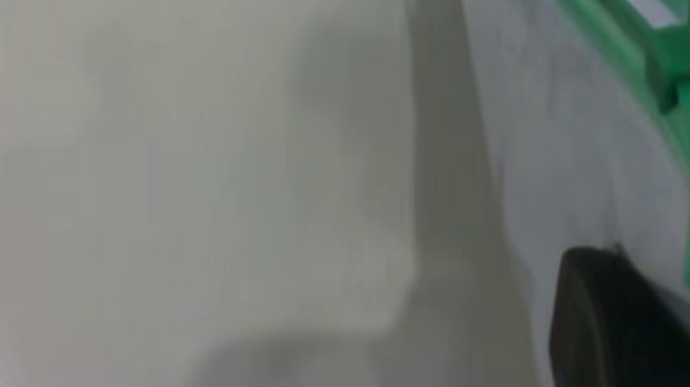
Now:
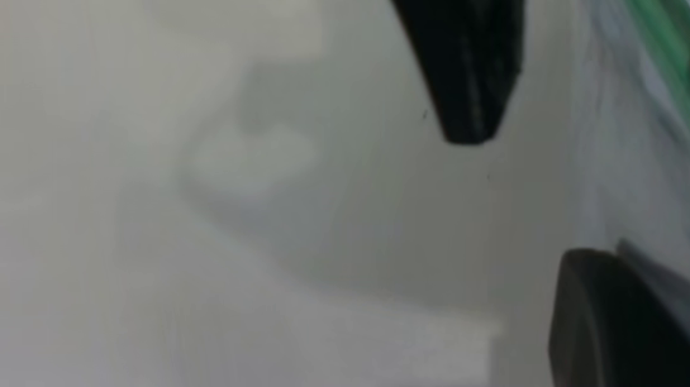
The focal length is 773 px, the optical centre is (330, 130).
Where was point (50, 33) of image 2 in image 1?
out of view
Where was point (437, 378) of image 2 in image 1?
[269, 106]
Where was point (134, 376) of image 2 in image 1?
out of view
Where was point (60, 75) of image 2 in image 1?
out of view
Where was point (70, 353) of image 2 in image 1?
out of view
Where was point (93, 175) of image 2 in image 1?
out of view
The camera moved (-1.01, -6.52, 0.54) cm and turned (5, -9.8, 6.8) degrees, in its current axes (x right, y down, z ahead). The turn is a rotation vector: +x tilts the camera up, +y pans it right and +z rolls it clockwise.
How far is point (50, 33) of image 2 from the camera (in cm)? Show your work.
Same point in image 1: out of view, so can't triangulate
Depth ≈ 32.9 cm
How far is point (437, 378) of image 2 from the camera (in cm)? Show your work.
Same point in image 1: (269, 106)
Lens distortion: small
With the camera's turn undone = (269, 106) rotated by (-5, 9.8, -6.8) degrees = (403, 173)
Parallax in y = 173 - 378 = -205 px
Pixels from centre = 173 - 130 = 43 px
Depth = (focal length · move down - pixels from centre · move ahead) / parallax = (773 · (-6.52) - 43 · 0.54) / (-205) = (-5039.96 - 23.22) / (-205) = -5063.18 / (-205) = 24.7 cm
